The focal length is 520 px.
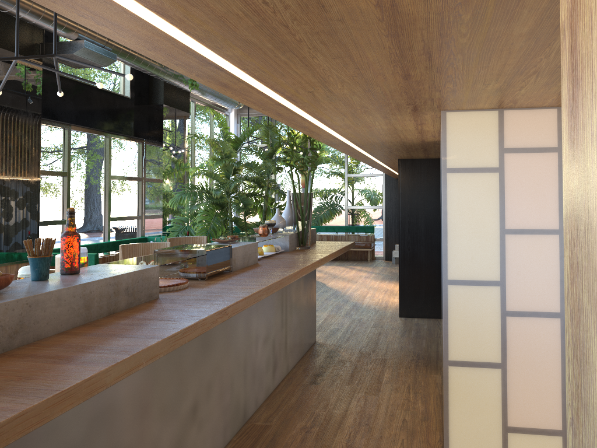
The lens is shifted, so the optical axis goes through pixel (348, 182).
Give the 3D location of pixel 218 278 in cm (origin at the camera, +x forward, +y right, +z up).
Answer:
(301, -75, -56)

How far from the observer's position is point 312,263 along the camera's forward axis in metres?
3.70

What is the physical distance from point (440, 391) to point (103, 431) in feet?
8.96

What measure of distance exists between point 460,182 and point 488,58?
1195mm

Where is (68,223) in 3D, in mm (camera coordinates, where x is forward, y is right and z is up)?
(2143, -1156, -170)

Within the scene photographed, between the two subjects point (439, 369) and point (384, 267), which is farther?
point (384, 267)

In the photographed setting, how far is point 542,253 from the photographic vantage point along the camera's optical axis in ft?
9.60

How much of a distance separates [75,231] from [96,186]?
6.83 metres

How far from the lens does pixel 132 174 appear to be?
366 inches

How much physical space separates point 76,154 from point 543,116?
23.6 ft

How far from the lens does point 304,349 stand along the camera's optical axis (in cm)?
504

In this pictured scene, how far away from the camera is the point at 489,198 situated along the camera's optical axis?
2.99 metres

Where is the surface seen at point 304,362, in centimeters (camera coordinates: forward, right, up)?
(479, -40, -166)

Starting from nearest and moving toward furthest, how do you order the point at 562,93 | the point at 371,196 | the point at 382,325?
the point at 562,93 → the point at 382,325 → the point at 371,196

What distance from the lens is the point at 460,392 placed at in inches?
117

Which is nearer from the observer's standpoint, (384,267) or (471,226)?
(471,226)

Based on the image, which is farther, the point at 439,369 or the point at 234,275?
the point at 439,369

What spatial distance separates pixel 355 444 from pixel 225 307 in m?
1.57

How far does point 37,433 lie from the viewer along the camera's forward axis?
1685 mm

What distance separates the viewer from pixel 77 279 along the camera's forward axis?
6.56 feet

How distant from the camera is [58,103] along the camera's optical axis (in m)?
7.30

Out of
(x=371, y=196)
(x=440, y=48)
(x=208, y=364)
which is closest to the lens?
(x=440, y=48)

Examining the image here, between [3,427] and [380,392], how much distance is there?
331cm
